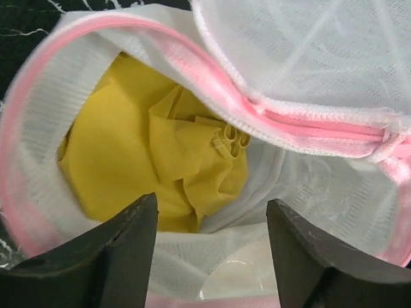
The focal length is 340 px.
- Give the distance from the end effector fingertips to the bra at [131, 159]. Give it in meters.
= 0.083
